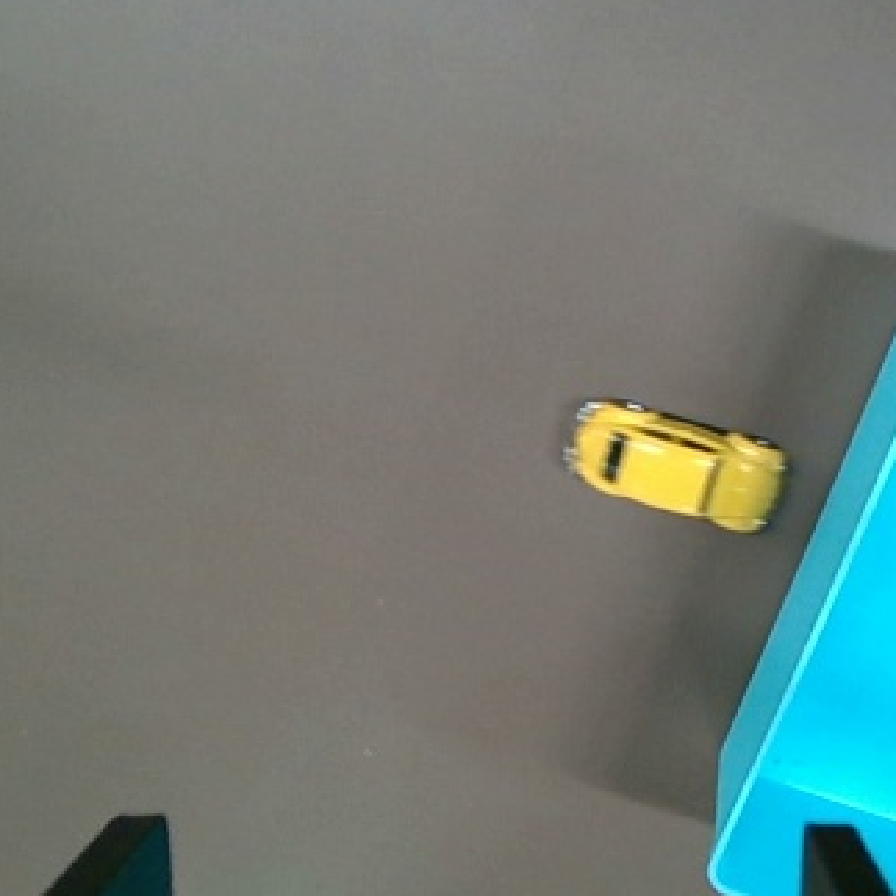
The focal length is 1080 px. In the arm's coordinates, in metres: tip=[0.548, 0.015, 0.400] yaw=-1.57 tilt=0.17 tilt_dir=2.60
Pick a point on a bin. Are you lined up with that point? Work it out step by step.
Bin: at (828, 592)
Going straight down, the gripper lands at: (605, 373)
Error right in the image ≈ 0.098 m
Error up in the image ≈ -0.072 m
Image right, in the arm's axes = (cos(yaw), sin(yaw)) = (cos(-1.57), sin(-1.57)) = (0.001, -1.000)
Image up, in the arm's axes = (-sin(yaw), cos(yaw)) = (1.000, 0.001)
Move = error right × image right + error up × image up = 0.098 × (0.001, -1.000) + (-0.072) × (1.000, 0.001) = (-0.072, -0.098) m
Goal = tip + move = (0.548, 0.015) + (-0.072, -0.098) = (0.476, -0.083) m
Distance to move = √((-0.072)² + (-0.098)²) = 0.122 m
Lined up (within 0.02 m)? 0.122 ≥ 0.02, so no
